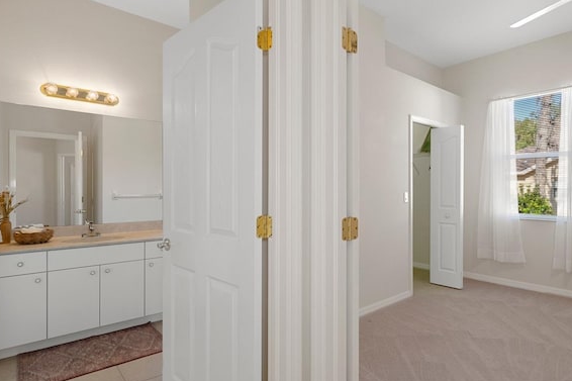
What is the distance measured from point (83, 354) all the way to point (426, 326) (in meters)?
2.82

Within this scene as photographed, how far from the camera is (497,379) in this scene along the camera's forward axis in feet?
7.36

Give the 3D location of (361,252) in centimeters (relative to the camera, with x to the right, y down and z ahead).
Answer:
(75, 61, 342)

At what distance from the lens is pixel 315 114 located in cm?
145

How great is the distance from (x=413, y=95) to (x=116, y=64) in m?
3.21

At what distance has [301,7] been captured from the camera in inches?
56.1

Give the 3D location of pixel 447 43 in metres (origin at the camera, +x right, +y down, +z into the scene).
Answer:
(2.02, -1.83, 4.21)

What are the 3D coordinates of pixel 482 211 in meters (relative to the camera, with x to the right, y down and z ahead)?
(2.64, 0.28, 4.55)

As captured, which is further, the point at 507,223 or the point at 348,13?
the point at 507,223

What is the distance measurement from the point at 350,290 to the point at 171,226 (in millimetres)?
1016

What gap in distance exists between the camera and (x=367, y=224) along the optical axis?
3488mm

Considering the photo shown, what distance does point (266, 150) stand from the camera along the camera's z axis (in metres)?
1.50

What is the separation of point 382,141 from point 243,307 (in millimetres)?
2693

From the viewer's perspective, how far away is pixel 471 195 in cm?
475

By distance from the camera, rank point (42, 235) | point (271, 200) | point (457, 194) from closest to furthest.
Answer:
1. point (271, 200)
2. point (42, 235)
3. point (457, 194)

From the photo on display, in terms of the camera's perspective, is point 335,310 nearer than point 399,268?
Yes

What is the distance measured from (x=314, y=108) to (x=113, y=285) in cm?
249

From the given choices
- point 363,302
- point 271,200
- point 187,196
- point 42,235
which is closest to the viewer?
point 271,200

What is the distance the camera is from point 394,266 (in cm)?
381

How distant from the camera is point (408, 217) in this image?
4.02 metres

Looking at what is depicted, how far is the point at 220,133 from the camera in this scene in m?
1.55

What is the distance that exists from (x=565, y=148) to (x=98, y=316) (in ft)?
16.7
